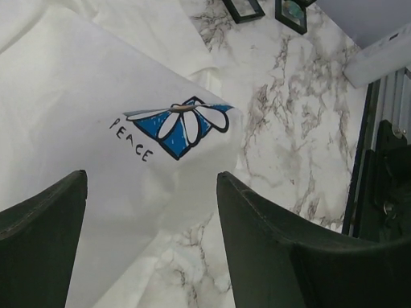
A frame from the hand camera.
The left/right displacement of the shirt located at (x=26, y=103) relative to the tool tip is 13.1 cm left.
The forward offset of the shirt located at (x=26, y=103) from the gripper's fingertips along the approach axis is 14.6 cm.
